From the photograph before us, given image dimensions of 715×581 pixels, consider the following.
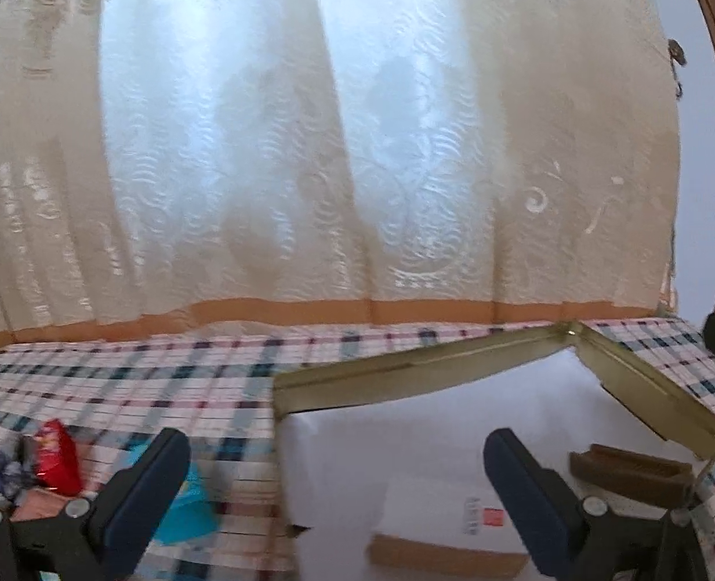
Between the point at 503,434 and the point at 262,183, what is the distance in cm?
33.4

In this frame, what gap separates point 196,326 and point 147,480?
1.214ft

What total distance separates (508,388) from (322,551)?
20.1 centimetres

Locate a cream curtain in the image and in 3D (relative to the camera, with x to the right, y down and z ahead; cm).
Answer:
[287, 136], at (-6.6, -15.3, 32.2)

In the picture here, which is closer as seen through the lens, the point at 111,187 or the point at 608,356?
the point at 608,356

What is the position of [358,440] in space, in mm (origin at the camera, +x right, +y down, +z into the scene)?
(2, 101, 225)

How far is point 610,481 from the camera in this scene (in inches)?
5.45

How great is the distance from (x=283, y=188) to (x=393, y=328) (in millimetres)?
195

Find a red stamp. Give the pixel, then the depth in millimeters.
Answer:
(493, 518), 135 millimeters

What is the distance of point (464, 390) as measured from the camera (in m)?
0.276

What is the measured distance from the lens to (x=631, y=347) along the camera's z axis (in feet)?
1.116

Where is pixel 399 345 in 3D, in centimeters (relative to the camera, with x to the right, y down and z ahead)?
(4.4, 5.7, 37.1)

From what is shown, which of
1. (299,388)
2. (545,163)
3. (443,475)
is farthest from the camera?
(545,163)

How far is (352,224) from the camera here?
36.9 centimetres

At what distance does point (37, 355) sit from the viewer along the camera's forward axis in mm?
357

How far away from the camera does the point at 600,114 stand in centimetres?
30.5

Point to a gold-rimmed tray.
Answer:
(653, 397)

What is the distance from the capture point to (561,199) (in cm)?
35.5

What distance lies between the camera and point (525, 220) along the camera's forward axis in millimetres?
371

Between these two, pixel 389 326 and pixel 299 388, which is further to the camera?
pixel 389 326
